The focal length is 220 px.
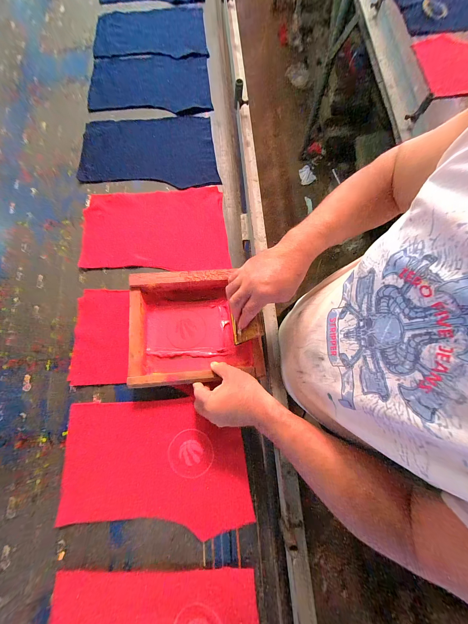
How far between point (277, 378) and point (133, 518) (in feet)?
1.24

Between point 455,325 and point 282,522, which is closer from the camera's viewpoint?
point 455,325

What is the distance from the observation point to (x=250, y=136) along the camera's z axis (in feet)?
1.98

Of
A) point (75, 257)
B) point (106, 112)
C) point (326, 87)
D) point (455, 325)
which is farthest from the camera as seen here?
point (326, 87)

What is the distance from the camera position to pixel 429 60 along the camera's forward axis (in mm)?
722

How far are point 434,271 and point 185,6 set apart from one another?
1147mm

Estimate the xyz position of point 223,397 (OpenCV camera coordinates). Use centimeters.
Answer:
(-1.7, 13.9, 35.1)

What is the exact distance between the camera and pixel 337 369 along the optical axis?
0.987 feet

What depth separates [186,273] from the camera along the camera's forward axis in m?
0.46

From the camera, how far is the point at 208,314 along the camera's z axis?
1.581 feet

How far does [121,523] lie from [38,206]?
0.74m

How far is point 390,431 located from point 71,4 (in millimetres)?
1427

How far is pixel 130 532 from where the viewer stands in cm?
39.7

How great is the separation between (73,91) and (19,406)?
850mm

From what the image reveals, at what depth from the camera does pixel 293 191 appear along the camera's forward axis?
171.8 cm

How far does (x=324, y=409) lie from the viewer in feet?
1.07

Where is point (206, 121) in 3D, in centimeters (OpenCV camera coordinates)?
(-7.6, -53.0, 60.2)

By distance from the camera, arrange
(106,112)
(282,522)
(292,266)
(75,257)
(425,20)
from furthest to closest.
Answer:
(425,20), (106,112), (75,257), (282,522), (292,266)

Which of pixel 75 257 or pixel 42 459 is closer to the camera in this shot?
pixel 42 459

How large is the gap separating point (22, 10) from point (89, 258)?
3.299 feet

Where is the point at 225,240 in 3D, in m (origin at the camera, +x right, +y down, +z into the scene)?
(-0.020, -0.181, 0.545)

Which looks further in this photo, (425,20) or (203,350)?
(425,20)

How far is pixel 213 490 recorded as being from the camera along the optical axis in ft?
1.33
